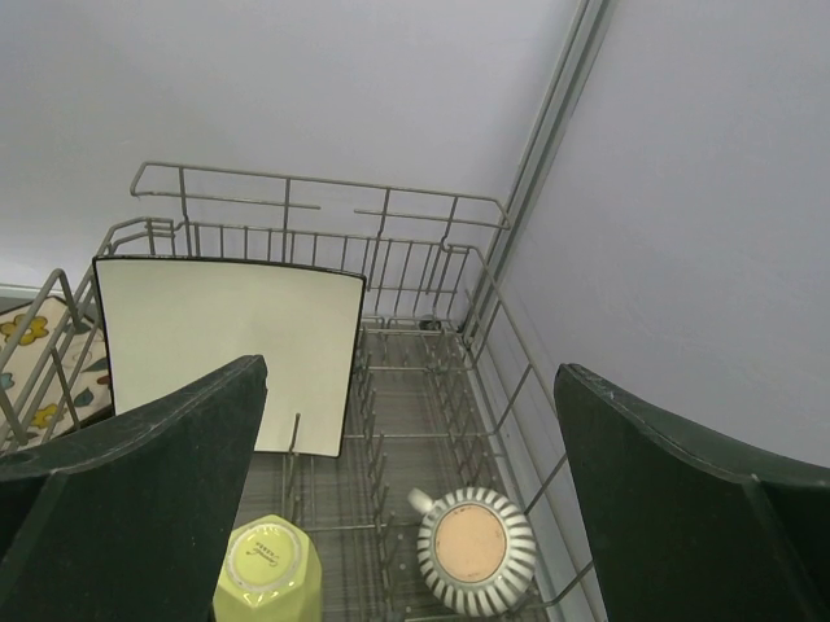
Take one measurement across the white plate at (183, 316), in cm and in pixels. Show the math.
True size ≈ 20.8 cm
Edge pixels: (108, 342), (351, 365)
Size in the image = sqrt((351 - 108)^2 + (365 - 342)^2) = 244 px
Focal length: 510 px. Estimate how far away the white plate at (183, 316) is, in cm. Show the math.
Depth = focal length * true size / size in the image = 510 * 20.8 / 244 = 43.5 cm
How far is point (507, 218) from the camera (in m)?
0.717
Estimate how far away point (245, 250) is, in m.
0.657
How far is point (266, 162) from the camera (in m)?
0.646
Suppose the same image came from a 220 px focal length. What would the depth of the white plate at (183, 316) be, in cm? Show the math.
Depth = focal length * true size / size in the image = 220 * 20.8 / 244 = 18.8 cm
